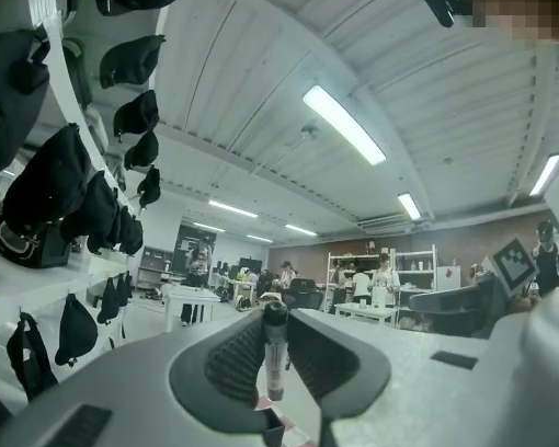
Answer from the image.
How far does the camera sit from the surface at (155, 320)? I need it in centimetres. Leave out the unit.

210.6

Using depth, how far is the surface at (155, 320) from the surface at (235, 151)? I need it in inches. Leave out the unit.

122.5

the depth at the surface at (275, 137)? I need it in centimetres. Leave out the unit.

209.9

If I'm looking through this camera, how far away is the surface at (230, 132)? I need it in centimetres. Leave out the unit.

204.9

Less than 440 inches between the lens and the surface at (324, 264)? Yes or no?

Yes

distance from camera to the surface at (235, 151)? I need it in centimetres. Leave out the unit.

244.4

